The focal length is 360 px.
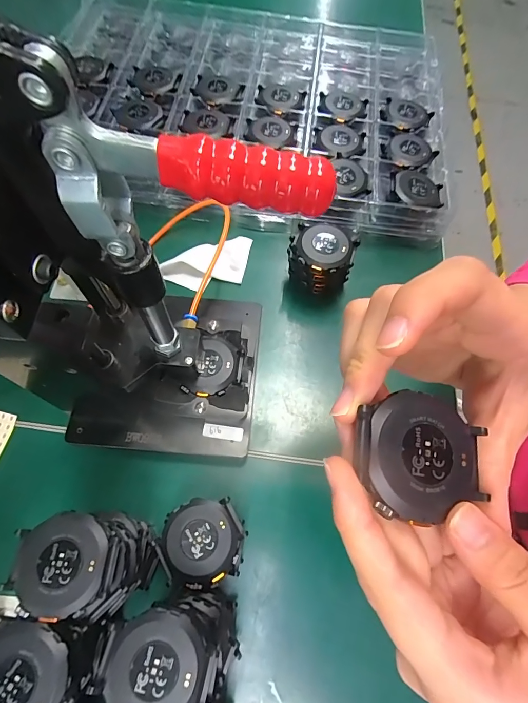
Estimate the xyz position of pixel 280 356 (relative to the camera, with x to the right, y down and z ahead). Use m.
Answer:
(0.015, 0.005, 0.324)

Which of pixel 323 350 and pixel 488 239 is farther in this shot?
pixel 488 239

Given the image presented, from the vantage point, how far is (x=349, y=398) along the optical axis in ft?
0.459

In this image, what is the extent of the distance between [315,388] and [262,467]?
0.080m

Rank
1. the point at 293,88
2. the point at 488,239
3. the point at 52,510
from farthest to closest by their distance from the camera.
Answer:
the point at 488,239, the point at 293,88, the point at 52,510

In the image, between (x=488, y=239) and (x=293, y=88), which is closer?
(x=293, y=88)

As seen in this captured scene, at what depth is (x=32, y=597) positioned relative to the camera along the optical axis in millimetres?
178

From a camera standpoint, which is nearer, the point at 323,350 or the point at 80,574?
the point at 80,574

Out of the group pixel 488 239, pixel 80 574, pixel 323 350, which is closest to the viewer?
pixel 80 574

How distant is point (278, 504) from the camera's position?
10.76 inches

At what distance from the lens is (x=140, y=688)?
0.162 m

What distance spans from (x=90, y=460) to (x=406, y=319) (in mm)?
264

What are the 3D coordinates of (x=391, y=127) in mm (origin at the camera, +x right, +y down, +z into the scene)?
(138, -241, 401)

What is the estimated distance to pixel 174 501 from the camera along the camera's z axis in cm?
27.3

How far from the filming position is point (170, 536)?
8.89 inches

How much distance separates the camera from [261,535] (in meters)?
0.263

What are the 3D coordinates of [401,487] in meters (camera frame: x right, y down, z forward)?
(0.049, 0.049, 0.128)

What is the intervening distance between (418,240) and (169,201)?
257mm

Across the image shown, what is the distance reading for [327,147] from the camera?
1.252 feet

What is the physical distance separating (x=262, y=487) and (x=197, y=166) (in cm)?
22.8

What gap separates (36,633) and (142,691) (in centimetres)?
5.8

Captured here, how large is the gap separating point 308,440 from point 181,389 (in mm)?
109

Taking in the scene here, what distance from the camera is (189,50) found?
46.7cm
